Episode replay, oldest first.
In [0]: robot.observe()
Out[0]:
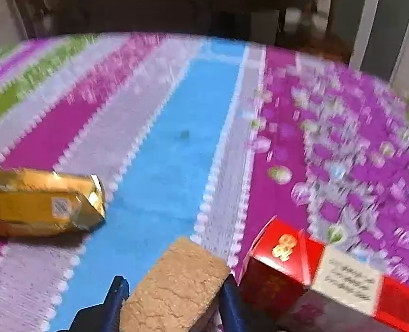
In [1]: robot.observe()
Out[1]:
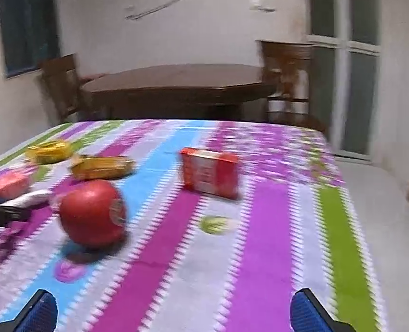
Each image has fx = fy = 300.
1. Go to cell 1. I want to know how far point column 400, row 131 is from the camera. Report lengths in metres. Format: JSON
{"value_m": 2.060}
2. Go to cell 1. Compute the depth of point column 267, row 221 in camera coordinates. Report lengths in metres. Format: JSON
{"value_m": 0.335}
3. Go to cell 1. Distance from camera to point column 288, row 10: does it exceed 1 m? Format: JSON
{"value": true}
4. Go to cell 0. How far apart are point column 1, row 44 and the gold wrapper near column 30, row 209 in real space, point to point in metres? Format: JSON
{"value_m": 1.820}
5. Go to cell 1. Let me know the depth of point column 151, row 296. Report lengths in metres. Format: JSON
{"value_m": 0.229}
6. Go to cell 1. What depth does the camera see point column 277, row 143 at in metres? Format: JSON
{"value_m": 0.592}
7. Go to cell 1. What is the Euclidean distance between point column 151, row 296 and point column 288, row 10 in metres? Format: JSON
{"value_m": 2.386}
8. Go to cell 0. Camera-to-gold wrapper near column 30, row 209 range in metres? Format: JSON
{"value_m": 0.158}
